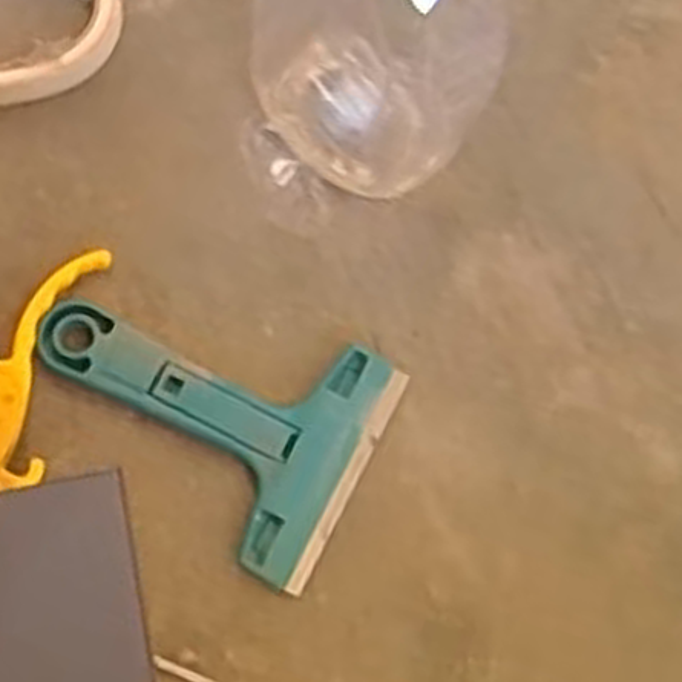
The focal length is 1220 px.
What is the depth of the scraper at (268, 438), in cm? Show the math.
Edges: (41, 326), (355, 485)
Actual size ≈ 14.5 cm
Size in pixels = √((355 - 41)² + (485 - 326)²) = 352 px
Distance from the camera = focal length × actual size / size in pixels = 1220 × 14.5 / 352 = 50.3 cm
